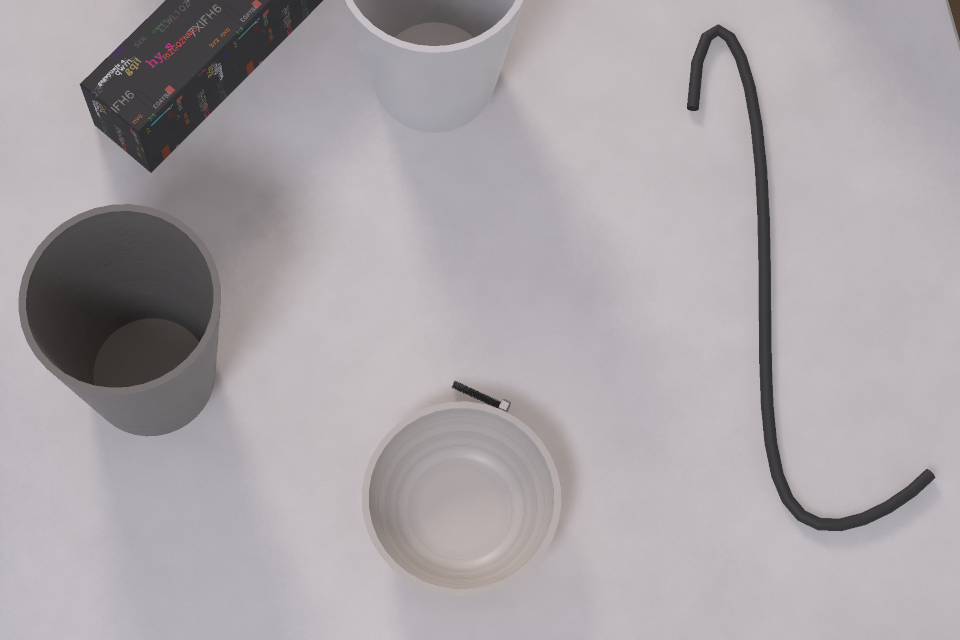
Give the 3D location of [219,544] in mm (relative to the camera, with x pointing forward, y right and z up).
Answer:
(961, -113, -97)

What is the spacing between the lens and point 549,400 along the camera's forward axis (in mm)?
984

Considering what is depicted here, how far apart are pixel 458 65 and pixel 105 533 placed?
0.254 metres

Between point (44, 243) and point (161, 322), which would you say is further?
point (161, 322)

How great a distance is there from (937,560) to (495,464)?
0.646 feet

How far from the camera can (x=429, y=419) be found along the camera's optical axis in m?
0.957

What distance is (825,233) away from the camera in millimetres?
1012

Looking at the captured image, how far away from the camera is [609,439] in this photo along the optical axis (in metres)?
0.979

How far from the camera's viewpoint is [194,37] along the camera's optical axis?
38.81 inches

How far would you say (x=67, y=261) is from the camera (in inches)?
35.94

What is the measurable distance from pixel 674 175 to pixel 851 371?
0.121 metres

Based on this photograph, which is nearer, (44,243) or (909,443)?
(44,243)

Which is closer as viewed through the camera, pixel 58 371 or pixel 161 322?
pixel 58 371

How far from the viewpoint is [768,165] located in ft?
3.354

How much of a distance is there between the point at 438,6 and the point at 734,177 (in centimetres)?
15.8

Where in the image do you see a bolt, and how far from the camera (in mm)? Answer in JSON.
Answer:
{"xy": [482, 396], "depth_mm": 980}

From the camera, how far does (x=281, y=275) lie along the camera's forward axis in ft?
3.283

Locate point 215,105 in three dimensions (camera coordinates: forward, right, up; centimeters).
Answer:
(102.2, -12.2, 9.9)
